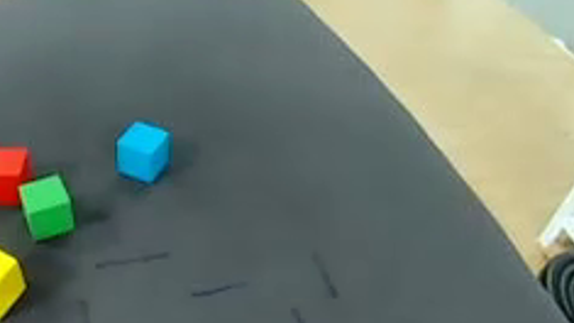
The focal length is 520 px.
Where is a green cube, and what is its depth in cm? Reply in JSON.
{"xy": [45, 201], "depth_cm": 32.9}
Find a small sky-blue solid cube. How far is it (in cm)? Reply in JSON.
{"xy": [142, 143], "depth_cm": 38.1}
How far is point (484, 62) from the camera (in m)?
2.389
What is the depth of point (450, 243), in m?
0.392
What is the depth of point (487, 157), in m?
1.804
